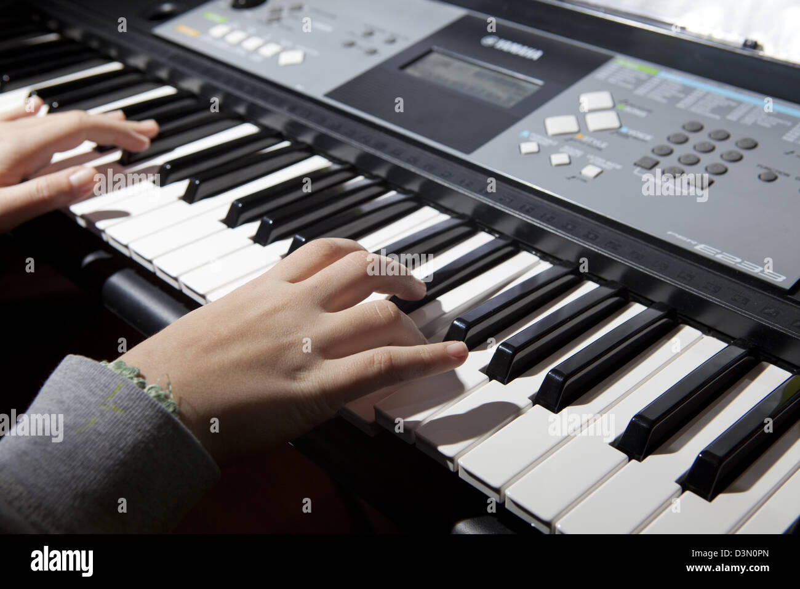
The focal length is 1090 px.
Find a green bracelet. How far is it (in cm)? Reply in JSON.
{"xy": [144, 385], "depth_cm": 45.0}
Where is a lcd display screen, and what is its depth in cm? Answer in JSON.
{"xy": [472, 77], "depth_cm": 63.3}
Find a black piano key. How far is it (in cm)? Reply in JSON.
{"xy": [684, 400], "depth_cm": 44.8}
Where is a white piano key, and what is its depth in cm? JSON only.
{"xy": [261, 261], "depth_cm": 55.3}
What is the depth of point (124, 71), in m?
0.767
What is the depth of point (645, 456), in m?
0.437
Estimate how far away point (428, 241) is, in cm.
55.7
